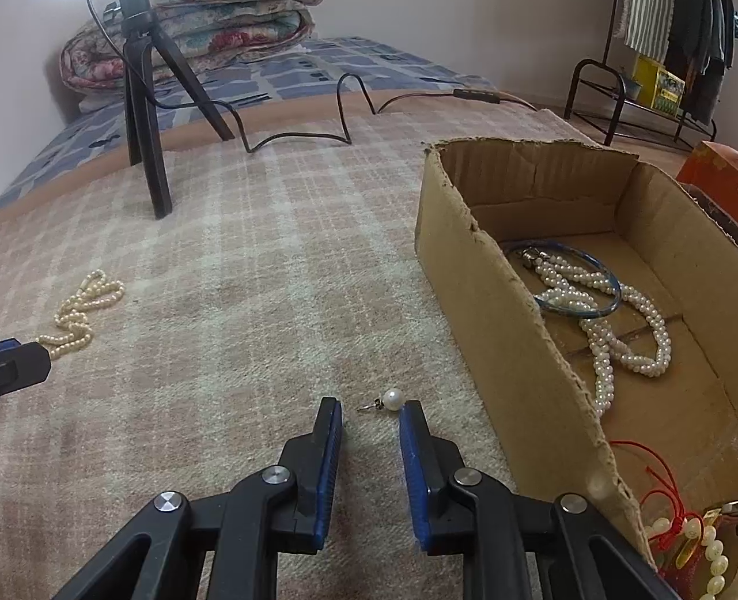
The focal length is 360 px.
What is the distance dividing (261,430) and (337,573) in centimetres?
6.1

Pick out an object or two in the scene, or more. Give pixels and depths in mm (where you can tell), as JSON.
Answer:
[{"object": "clothes rack", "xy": [668, 30]}, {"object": "white pearl strand", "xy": [600, 337]}, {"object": "blue bangle", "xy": [582, 283]}, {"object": "red-corded bracelet", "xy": [708, 548]}, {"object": "cardboard box", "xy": [484, 283], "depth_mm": 105}, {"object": "single pearl earring", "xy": [389, 400], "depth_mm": 130}]

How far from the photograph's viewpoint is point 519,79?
4.960 ft

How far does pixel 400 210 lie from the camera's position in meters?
0.223

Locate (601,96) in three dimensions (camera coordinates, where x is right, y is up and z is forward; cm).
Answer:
(140.0, 124.8, 153.9)

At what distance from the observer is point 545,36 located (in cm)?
131.5

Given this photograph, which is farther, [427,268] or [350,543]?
[427,268]

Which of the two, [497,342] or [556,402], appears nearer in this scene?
[556,402]

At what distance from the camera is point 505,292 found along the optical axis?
0.302ft

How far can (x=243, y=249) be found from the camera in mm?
196

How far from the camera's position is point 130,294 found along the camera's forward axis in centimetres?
17.3

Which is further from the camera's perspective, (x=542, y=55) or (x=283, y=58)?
(x=542, y=55)

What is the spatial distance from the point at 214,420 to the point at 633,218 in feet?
0.888

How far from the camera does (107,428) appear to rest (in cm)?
11.8

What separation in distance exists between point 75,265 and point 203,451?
188 mm

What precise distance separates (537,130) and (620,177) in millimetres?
209

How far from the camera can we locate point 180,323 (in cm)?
15.9

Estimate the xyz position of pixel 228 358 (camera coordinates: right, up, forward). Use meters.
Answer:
(-0.062, -0.026, 0.146)
